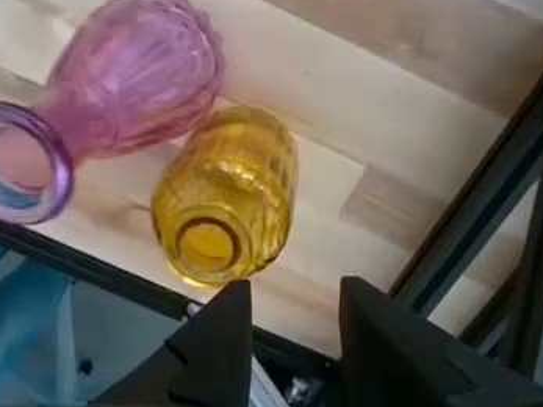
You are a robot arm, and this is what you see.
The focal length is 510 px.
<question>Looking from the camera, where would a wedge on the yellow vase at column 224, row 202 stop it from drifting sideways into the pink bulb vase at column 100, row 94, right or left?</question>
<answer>left</answer>
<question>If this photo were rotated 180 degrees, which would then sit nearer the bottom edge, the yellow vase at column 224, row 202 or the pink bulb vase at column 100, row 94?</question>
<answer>the pink bulb vase</answer>
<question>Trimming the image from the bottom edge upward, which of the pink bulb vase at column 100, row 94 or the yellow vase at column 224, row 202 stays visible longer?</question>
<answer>the pink bulb vase</answer>
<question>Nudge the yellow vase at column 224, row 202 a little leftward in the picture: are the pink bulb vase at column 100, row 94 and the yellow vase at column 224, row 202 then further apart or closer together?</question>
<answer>closer together</answer>
